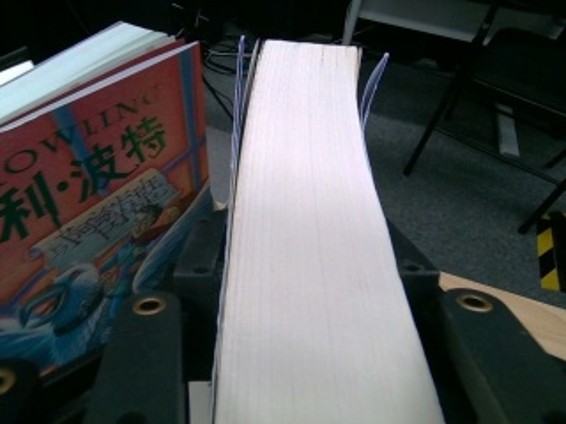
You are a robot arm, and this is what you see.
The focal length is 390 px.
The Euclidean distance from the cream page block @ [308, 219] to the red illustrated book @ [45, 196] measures 123 millimetres.
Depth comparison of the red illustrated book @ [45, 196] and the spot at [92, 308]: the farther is the spot at [92, 308].
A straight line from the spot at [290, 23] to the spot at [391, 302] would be 1836 millimetres long.
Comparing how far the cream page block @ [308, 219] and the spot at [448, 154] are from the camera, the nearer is the cream page block @ [308, 219].
